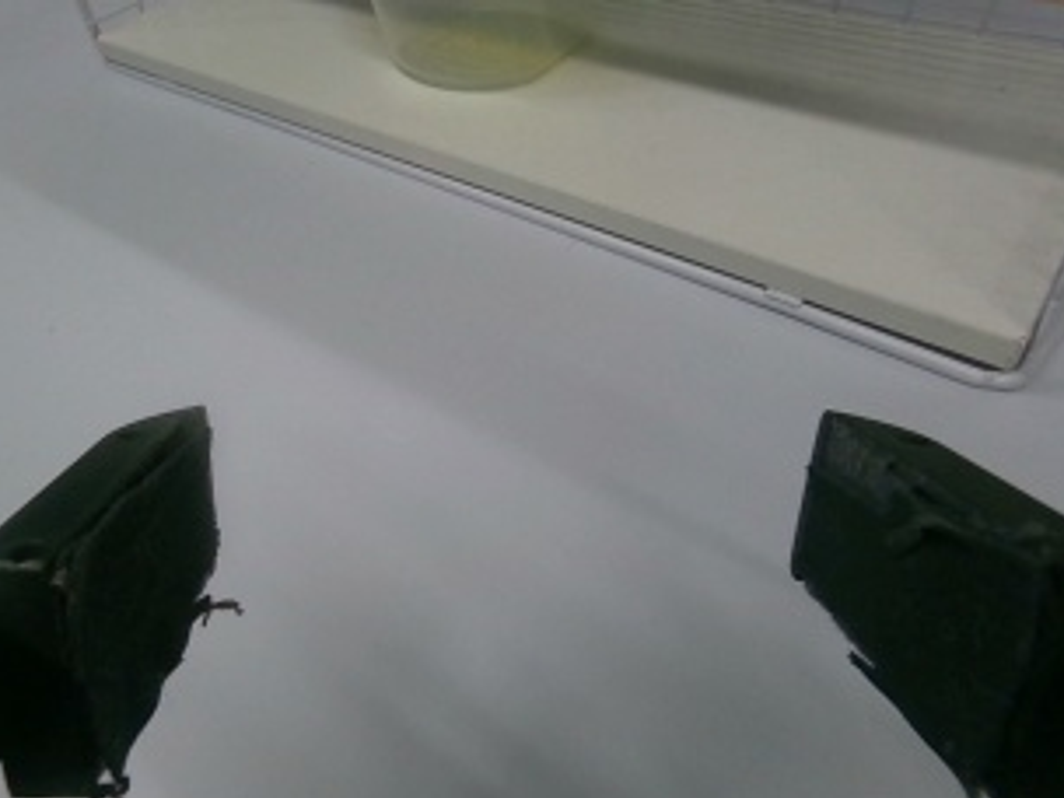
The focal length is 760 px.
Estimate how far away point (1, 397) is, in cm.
22.6
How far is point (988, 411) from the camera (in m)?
0.18
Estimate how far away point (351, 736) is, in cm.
15.0
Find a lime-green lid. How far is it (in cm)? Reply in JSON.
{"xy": [470, 40], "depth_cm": 26.9}
